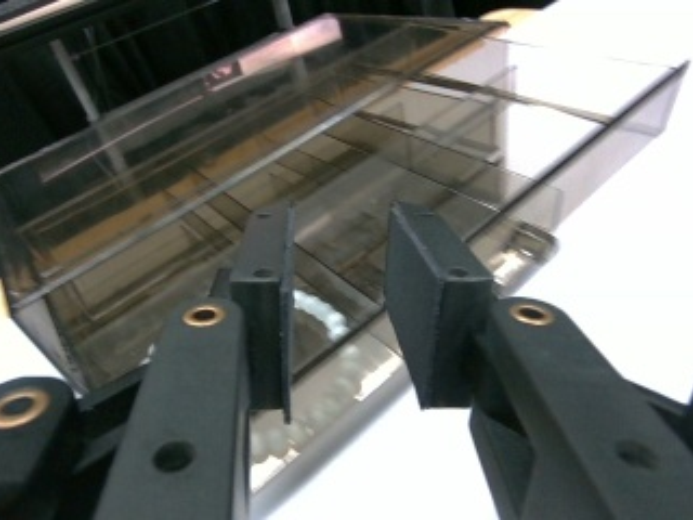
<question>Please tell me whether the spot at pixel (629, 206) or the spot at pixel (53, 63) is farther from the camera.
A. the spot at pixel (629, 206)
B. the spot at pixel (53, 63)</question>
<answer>B. the spot at pixel (53, 63)</answer>
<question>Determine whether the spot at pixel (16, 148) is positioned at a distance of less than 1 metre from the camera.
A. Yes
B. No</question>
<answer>B. No</answer>
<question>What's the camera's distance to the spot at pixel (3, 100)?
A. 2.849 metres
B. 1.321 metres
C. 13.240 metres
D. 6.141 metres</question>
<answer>B. 1.321 metres</answer>
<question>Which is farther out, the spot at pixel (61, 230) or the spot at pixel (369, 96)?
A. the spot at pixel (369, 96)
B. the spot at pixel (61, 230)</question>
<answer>B. the spot at pixel (61, 230)</answer>
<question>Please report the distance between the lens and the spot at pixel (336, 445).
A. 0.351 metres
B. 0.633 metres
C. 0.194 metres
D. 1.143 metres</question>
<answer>C. 0.194 metres</answer>
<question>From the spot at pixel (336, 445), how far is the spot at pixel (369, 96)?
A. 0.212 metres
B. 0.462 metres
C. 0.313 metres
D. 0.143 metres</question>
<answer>D. 0.143 metres</answer>
